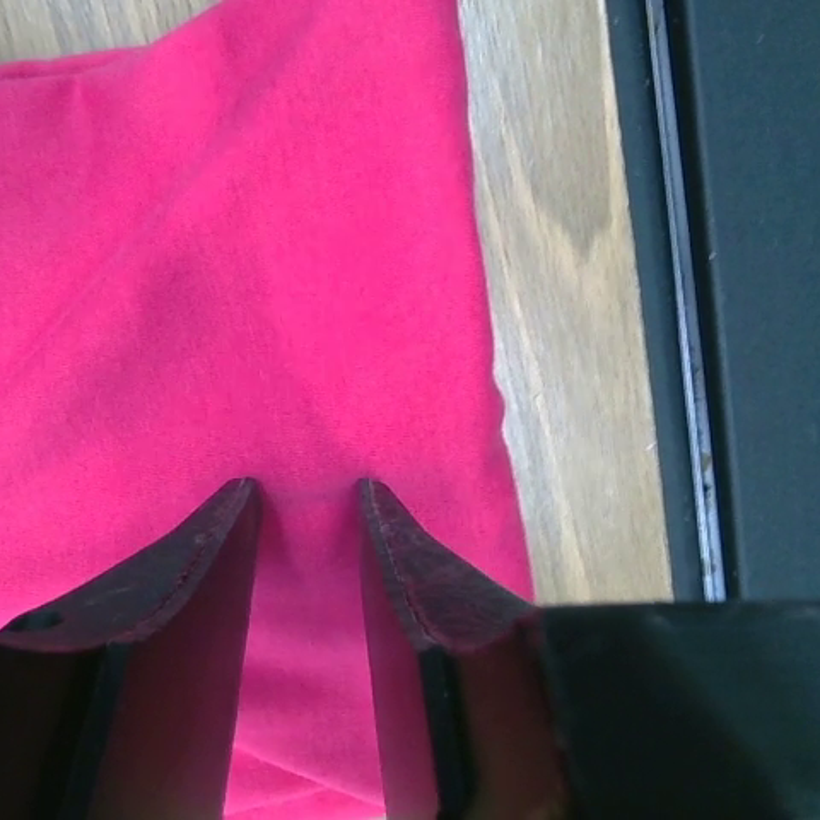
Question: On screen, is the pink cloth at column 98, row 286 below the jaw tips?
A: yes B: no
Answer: B

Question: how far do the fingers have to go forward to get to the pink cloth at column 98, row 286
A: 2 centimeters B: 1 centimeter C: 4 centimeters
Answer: C

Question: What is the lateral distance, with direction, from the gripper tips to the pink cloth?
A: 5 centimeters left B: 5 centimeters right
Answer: A

